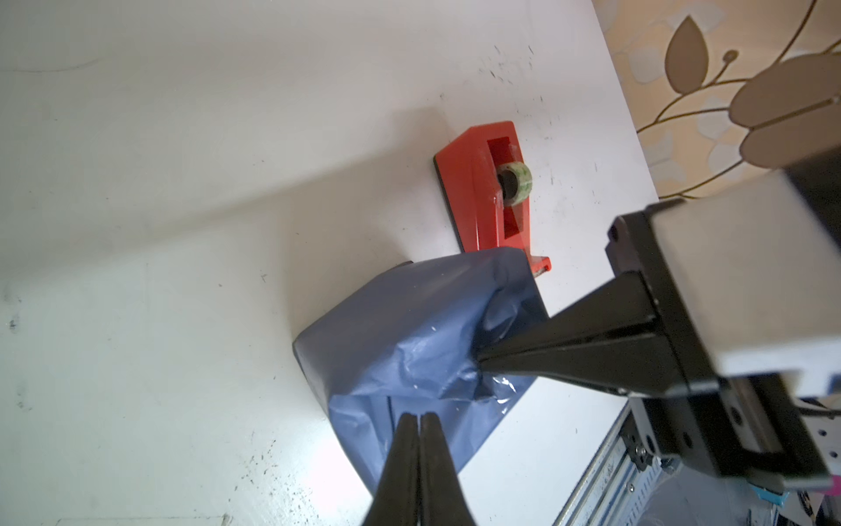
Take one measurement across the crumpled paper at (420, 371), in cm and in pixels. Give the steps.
Physical size ≈ 12.5 cm
Edges: (328, 418), (544, 310)
Size in pixels = sqrt((544 - 328)^2 + (418 - 310)^2) = 241 px
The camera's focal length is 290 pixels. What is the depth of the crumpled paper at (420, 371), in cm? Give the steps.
Distance from the camera = focal length * physical size / size in pixels = 290 * 12.5 / 241 = 15.0 cm
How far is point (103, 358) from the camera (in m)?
0.18
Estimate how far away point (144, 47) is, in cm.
20.7
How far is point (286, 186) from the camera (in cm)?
24.3
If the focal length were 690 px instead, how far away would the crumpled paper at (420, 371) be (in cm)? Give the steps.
Distance from the camera = focal length * physical size / size in pixels = 690 * 12.5 / 241 = 35.8 cm
